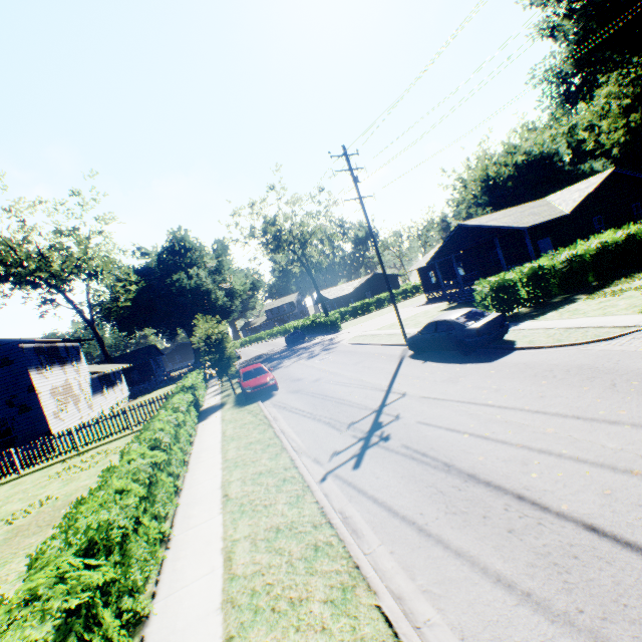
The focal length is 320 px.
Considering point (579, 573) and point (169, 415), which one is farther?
point (169, 415)

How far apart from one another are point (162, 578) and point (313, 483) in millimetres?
3192

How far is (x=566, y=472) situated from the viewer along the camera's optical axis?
5152 mm

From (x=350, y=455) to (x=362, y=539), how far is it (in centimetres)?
285

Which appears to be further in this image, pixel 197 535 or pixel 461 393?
pixel 461 393

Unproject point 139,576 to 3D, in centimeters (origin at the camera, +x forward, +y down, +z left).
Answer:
(507, 403, 286)

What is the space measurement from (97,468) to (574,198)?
35.8 meters

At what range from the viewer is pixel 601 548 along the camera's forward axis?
382cm

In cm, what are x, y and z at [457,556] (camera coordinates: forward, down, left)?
(436, 319, -186)

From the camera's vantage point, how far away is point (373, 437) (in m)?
8.62

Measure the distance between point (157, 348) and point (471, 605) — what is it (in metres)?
60.7

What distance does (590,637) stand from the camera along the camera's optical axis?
305 centimetres

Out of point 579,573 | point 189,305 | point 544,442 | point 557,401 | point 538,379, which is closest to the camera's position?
point 579,573

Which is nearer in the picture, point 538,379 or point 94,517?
point 94,517

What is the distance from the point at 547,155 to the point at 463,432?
6198 centimetres

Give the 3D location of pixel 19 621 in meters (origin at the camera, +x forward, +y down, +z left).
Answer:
(3.38, 3.16, 3.17)

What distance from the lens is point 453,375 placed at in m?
11.3

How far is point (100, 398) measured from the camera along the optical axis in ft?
108

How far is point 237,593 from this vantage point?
4836 mm

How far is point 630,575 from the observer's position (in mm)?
3447

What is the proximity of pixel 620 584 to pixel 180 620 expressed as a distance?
563 cm

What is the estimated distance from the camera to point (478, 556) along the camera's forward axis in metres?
4.25

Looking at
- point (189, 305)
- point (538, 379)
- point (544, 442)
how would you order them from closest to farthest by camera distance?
point (544, 442)
point (538, 379)
point (189, 305)
